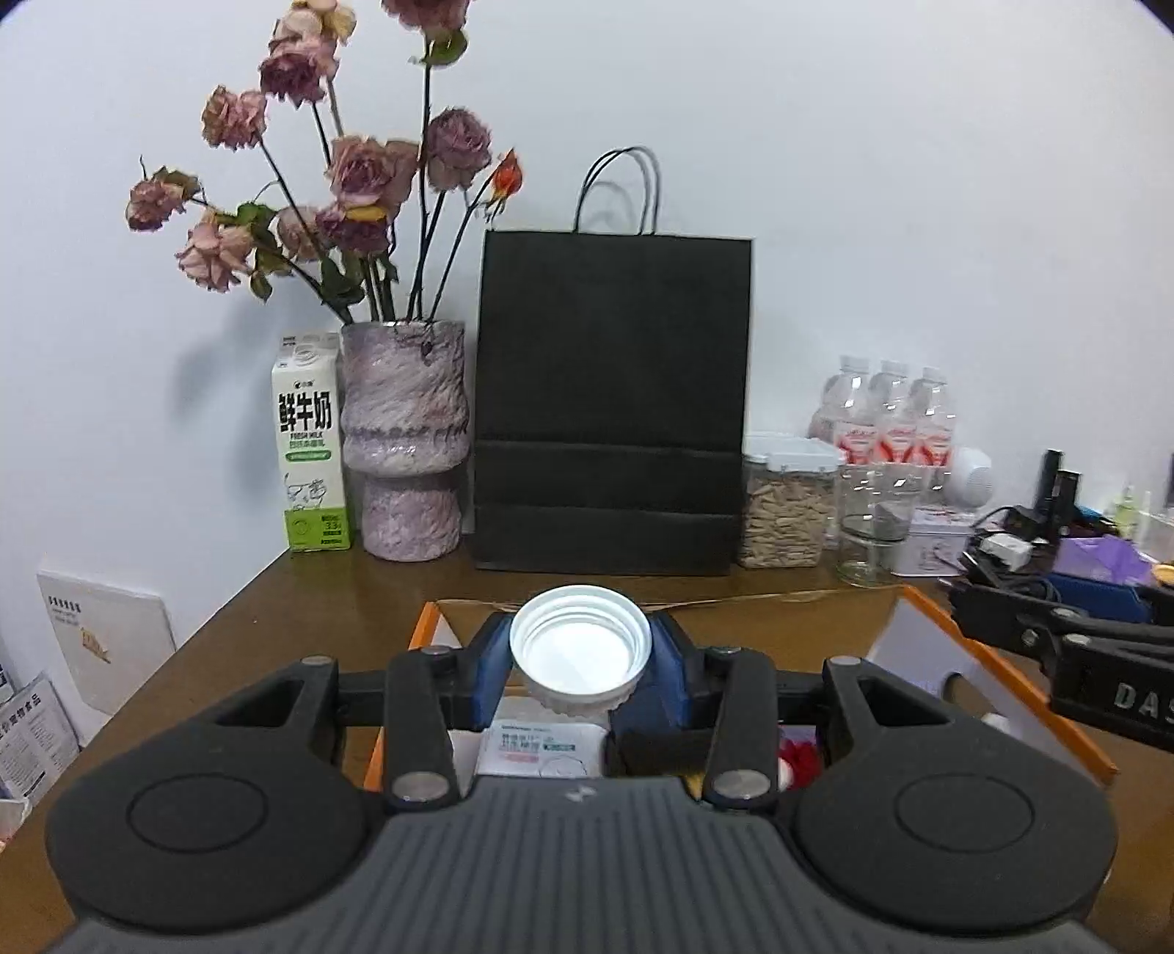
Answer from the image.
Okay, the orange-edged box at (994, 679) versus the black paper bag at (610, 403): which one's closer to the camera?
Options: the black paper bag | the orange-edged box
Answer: the orange-edged box
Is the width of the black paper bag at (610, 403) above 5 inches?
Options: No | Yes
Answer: Yes
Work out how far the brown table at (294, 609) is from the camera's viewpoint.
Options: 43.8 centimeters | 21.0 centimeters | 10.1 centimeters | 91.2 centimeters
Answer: 43.8 centimeters
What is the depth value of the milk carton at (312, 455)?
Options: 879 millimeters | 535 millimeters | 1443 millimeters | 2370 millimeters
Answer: 535 millimeters
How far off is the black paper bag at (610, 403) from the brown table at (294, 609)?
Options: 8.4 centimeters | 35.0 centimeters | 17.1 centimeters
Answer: 35.0 centimeters
